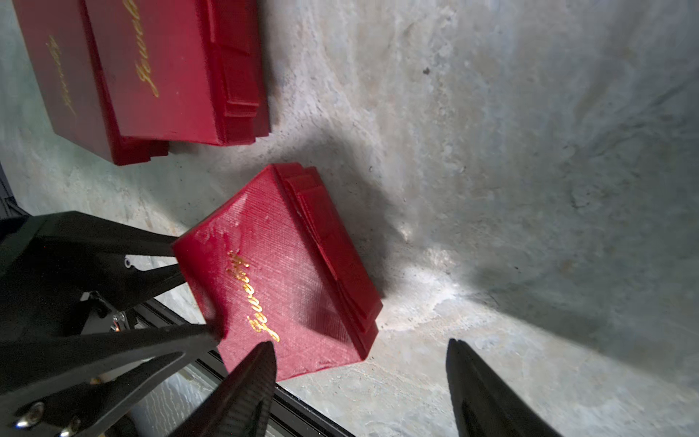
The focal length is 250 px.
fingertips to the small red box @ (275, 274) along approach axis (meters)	0.03
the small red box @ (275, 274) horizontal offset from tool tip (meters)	left 0.04
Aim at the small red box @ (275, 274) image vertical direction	up
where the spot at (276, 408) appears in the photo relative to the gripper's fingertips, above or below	below
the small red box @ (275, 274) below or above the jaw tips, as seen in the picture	above
